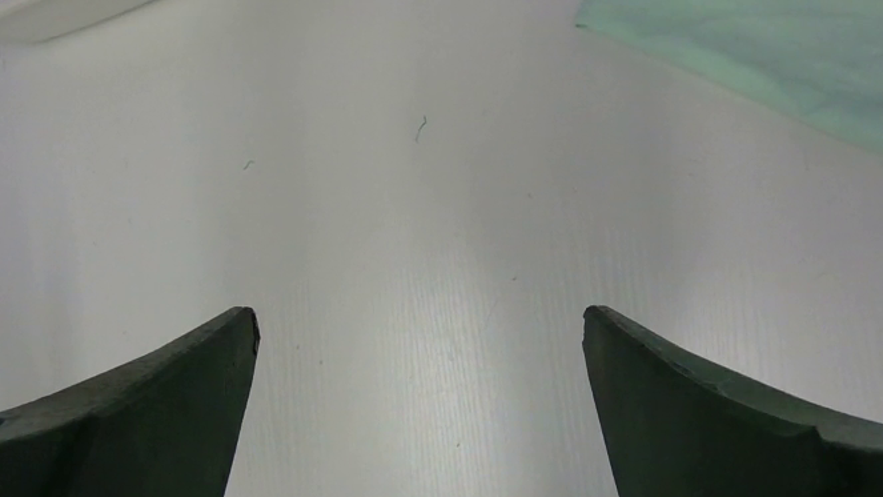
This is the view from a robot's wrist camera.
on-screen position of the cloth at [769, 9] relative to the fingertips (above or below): above
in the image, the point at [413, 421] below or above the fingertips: below
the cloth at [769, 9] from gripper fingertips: 27 centimeters
